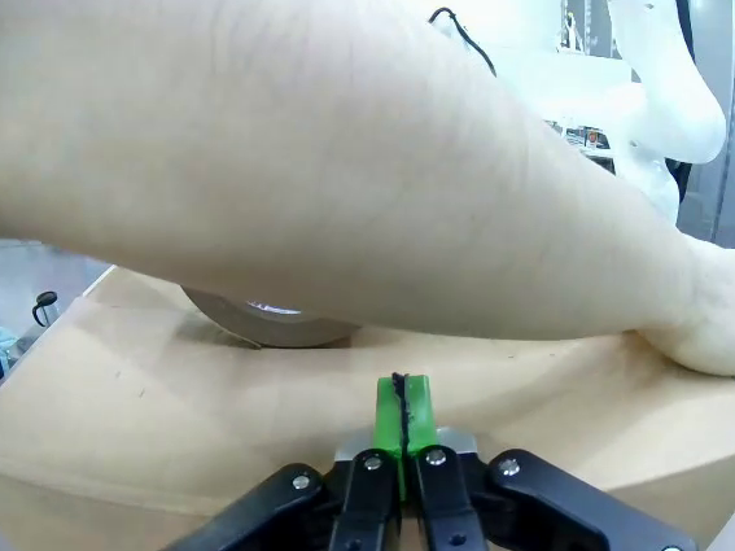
Which one is more distant from the lens: pixel (175, 450) or pixel (637, 53)?
Answer:
Pixel (637, 53).
How far away does pixel (721, 34) sit from the point where this was shot (mm)?
Answer:
2455 mm.
How far away from the viewer does pixel (685, 97) sit (mm)?
Answer:
506 mm.
Order pixel (232, 546) and pixel (585, 121) by distance to the camera: which is closest?
Answer:
Pixel (232, 546).
Find the distance between pixel (232, 546) and pixel (0, 311). (Unit: mm)
Answer:
2828 mm.
distance from camera to pixel (0, 311) (mm)?
Answer:
2046 mm.
